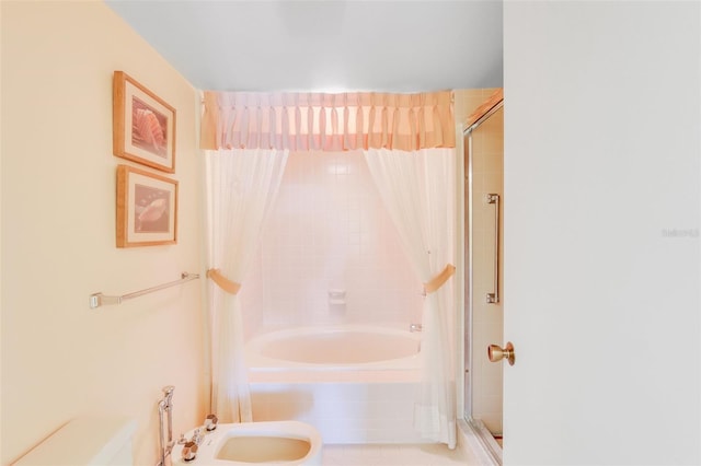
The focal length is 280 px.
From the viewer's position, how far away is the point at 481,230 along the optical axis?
179 cm

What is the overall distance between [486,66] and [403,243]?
42.4 inches

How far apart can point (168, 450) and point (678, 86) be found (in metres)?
2.04

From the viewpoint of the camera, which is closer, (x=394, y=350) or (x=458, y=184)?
(x=458, y=184)

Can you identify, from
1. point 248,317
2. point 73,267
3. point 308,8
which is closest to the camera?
point 73,267

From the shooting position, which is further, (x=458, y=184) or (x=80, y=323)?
(x=458, y=184)

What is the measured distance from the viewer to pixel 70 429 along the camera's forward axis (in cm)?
87

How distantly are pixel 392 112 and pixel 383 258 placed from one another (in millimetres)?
1433

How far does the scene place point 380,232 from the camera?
2.78m

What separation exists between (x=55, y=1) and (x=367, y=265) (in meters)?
2.43

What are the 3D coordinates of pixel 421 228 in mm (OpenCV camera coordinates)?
(440, -31, 1761)

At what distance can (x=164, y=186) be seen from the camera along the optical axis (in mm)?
1355

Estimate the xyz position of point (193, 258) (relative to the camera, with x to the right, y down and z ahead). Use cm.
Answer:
(-94, 15, 169)

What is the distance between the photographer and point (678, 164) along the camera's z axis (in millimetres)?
413

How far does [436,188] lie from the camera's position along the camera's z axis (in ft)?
5.72

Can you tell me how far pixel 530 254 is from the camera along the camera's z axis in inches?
29.2

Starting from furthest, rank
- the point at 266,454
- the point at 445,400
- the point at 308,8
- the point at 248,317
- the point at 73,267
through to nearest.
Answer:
the point at 248,317
the point at 445,400
the point at 266,454
the point at 308,8
the point at 73,267

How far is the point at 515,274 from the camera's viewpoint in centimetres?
82

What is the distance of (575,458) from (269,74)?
1.92 meters

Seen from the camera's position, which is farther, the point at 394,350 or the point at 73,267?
the point at 394,350

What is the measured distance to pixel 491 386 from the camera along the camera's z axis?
5.91ft

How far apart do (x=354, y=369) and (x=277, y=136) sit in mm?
1577

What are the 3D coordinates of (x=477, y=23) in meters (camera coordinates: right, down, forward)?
(0.53, -0.88, 1.19)
